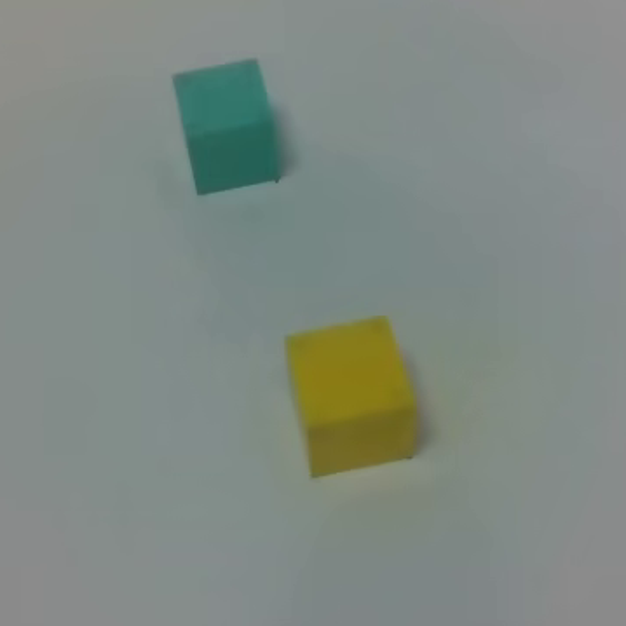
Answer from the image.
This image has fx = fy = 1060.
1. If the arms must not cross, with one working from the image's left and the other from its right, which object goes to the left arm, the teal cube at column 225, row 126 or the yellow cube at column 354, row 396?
the teal cube
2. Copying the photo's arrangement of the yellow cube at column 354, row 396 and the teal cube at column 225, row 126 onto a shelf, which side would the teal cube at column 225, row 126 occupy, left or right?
left
